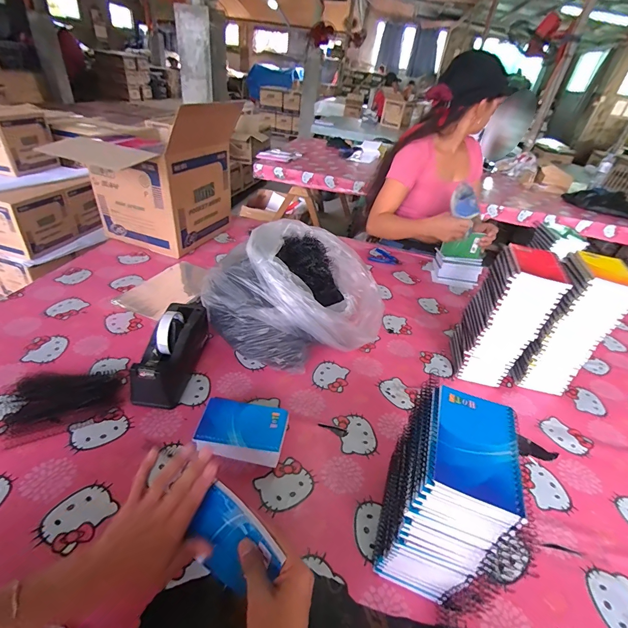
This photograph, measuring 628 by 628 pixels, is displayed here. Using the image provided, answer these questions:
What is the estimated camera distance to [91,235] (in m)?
2.167

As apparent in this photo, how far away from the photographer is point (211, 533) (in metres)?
0.383

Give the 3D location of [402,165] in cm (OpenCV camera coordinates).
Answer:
(30.3, -50.9, 116.7)

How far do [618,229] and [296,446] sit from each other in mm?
2433

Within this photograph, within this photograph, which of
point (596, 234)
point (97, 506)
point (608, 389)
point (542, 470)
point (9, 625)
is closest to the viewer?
point (9, 625)

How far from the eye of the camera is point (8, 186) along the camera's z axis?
6.305 feet

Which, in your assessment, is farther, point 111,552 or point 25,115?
point 25,115

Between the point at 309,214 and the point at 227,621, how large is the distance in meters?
2.567

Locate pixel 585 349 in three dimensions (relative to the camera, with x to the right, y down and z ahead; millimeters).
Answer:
(536, 71, 673)

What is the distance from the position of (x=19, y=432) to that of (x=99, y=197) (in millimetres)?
769

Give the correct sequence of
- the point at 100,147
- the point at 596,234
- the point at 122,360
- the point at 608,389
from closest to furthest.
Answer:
the point at 122,360
the point at 608,389
the point at 100,147
the point at 596,234

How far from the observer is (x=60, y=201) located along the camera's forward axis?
1.980 meters

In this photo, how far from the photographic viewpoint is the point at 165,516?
37.6cm

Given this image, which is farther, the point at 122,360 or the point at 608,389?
the point at 608,389

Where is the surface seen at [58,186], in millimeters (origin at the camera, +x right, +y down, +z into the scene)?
(-1514, -756, 2018)

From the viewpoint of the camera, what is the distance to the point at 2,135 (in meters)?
1.950

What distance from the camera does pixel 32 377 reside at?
0.637 metres

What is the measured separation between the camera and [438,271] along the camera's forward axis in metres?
1.142

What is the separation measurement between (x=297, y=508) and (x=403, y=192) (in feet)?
3.318

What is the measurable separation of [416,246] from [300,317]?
0.773m

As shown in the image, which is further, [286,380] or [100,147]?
[100,147]

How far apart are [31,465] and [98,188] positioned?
32.87 inches

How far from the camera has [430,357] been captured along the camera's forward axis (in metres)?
0.812
